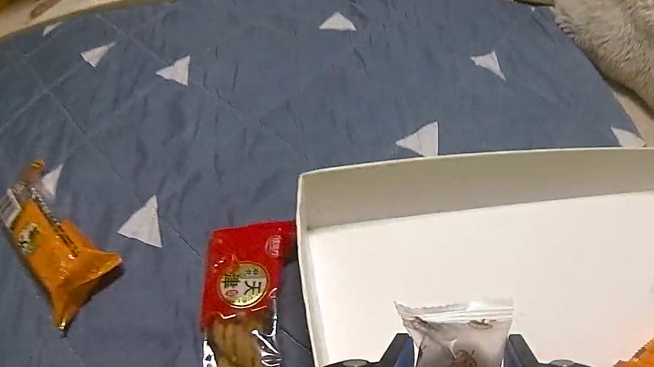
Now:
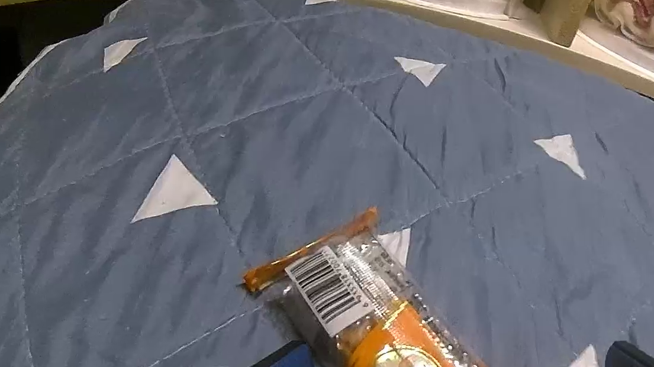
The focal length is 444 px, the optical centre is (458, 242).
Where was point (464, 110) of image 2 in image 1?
[114, 72]
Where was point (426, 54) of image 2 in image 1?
[106, 39]
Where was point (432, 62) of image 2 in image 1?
[105, 45]
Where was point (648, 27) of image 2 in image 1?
out of view
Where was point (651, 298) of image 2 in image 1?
[214, 152]
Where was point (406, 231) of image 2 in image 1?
[61, 165]
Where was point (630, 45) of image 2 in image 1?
out of view
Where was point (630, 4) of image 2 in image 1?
out of view
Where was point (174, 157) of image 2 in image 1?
out of view
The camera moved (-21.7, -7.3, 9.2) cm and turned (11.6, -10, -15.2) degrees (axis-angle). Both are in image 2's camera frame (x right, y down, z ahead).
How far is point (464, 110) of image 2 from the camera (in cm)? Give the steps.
In image 1: (114, 72)
Lens distortion: too large to triangulate
Depth: about 27.7 cm
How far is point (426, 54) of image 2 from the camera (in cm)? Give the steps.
In image 1: (106, 39)
Lens distortion: too large to triangulate
Depth: about 31.0 cm
